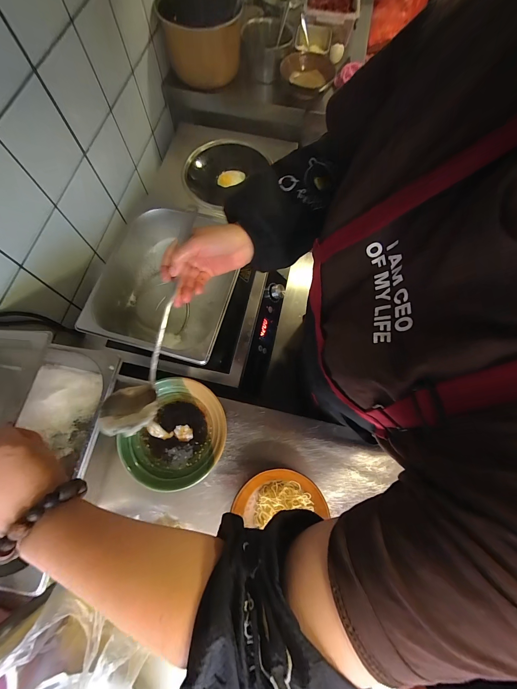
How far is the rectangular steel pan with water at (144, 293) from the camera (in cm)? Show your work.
Edge pixels: (186, 211), (140, 348)
Physical size ~ 32.1 cm
Apparent size = sqrt((186 - 140)**2 + (348 - 211)**2) = 145 px
Focal length ~ 280 px
Distance from the camera = focal length * physical size / apparent size = 280 * 32.1 / 145 = 62.0 cm
